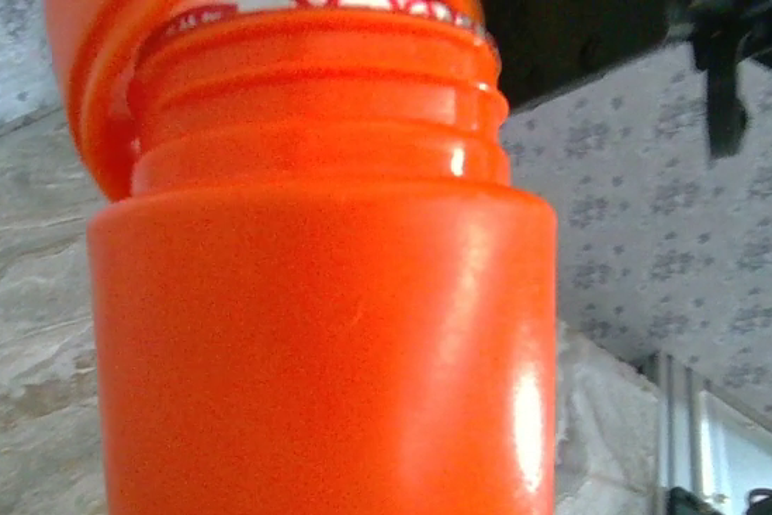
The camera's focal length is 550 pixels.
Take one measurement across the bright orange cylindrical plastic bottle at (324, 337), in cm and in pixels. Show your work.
Real size ≈ 5.0 cm
Endpoints: (96, 337), (554, 337)
Apparent size = 554 - 96 = 458 px
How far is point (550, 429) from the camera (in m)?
0.062
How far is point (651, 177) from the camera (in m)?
0.599
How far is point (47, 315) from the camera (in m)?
0.421
